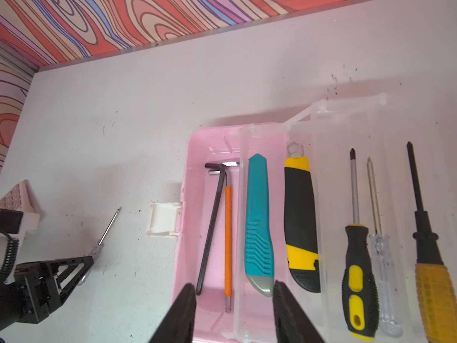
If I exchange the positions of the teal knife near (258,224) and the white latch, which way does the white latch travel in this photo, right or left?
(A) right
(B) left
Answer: (A)
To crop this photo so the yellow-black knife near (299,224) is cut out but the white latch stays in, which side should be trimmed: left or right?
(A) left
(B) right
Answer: (B)
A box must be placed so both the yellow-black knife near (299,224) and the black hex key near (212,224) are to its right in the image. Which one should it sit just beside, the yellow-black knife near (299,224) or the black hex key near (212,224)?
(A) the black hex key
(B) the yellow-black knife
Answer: (A)
